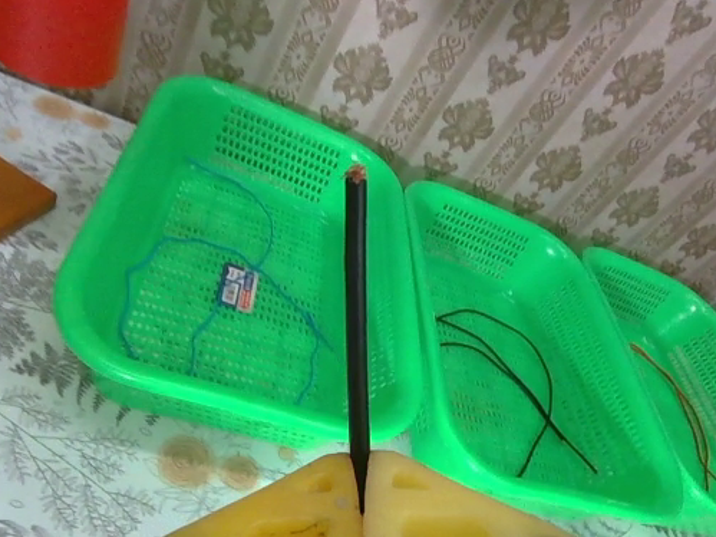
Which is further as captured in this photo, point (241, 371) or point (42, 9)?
point (241, 371)

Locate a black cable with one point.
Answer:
(356, 323)

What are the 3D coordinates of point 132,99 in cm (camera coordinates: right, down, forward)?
(-25.5, -19.0, 63.1)

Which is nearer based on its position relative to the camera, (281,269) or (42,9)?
(42,9)

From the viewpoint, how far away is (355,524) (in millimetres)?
69

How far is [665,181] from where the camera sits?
2.425 feet

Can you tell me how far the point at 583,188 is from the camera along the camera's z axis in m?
0.741

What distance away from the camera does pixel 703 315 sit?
2.628 feet

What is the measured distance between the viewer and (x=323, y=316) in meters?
0.560

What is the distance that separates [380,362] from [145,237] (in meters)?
0.244

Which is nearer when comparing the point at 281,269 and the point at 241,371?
the point at 241,371

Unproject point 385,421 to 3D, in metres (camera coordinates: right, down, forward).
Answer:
(0.019, 0.107, 0.388)

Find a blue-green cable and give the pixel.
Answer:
[200, 244]

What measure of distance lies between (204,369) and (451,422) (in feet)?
0.664

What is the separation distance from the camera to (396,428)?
386 millimetres

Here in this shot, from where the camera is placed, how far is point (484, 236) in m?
0.703

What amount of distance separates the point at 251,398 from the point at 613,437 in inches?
15.64

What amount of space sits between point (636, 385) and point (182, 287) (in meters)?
0.460

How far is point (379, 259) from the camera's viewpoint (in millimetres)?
553
